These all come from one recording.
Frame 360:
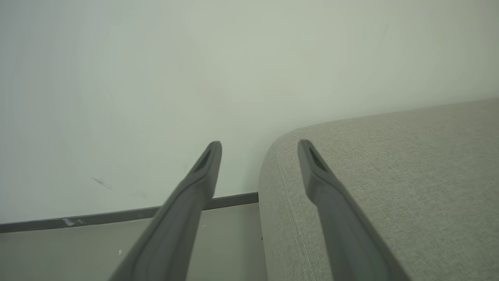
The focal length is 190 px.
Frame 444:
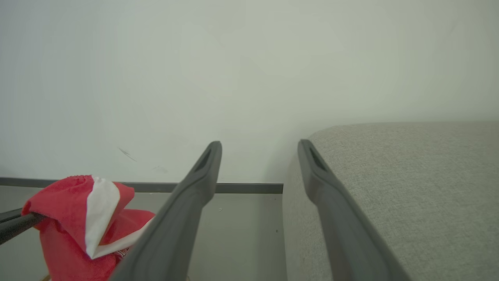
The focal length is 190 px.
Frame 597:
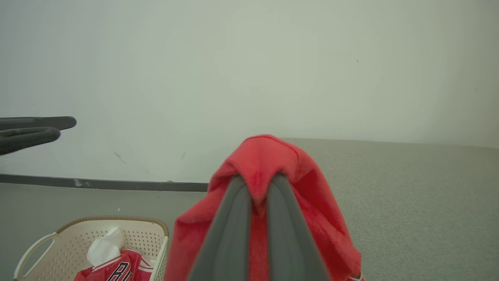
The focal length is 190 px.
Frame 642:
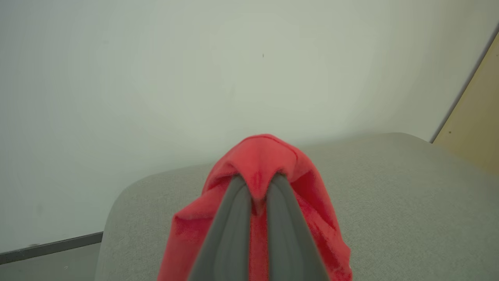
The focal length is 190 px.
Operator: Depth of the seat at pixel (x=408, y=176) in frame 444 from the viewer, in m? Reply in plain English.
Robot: The seat at pixel (x=408, y=176) in frame 444 sits 0.21 meters from the camera.
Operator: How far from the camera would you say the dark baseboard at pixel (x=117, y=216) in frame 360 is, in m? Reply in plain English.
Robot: The z-distance from the camera to the dark baseboard at pixel (x=117, y=216) in frame 360 is 0.62 meters.
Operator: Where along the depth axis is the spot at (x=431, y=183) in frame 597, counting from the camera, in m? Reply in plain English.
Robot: Looking through the camera, the spot at (x=431, y=183) in frame 597 is about 0.37 meters away.
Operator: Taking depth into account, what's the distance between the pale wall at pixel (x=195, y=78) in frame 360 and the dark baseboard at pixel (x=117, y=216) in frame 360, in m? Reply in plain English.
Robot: As the crow flies, the pale wall at pixel (x=195, y=78) in frame 360 to the dark baseboard at pixel (x=117, y=216) in frame 360 is 0.55 meters.
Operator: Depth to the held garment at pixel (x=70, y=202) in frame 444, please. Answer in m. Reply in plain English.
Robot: The depth of the held garment at pixel (x=70, y=202) in frame 444 is 0.22 meters.
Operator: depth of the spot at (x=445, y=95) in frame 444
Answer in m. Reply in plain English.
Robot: The photo places the spot at (x=445, y=95) in frame 444 at a depth of 0.39 meters.
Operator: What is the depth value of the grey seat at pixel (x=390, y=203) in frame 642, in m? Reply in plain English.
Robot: The grey seat at pixel (x=390, y=203) in frame 642 appears at a camera distance of 0.32 meters.
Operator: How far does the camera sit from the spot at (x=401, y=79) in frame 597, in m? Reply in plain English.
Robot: The spot at (x=401, y=79) in frame 597 lies at roughly 0.61 meters from the camera.
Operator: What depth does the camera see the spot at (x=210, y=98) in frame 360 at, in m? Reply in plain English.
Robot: Along the camera's viewing axis, the spot at (x=210, y=98) in frame 360 is 0.43 meters out.
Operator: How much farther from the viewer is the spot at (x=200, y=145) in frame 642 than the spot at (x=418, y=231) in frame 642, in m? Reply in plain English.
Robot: Taking the spot at (x=418, y=231) in frame 642 as the reference, the spot at (x=200, y=145) in frame 642 is farther away by 0.25 meters.
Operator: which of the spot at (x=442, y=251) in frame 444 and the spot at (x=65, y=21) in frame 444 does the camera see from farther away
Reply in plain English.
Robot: Comparing the spot at (x=442, y=251) in frame 444 with the spot at (x=65, y=21) in frame 444, the object at greater depth is the spot at (x=65, y=21) in frame 444.
